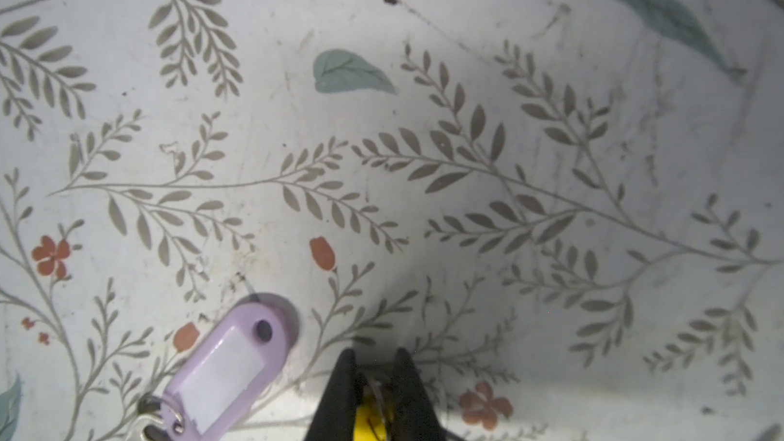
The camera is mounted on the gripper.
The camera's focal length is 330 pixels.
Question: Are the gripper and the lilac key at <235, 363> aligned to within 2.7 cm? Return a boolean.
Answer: False

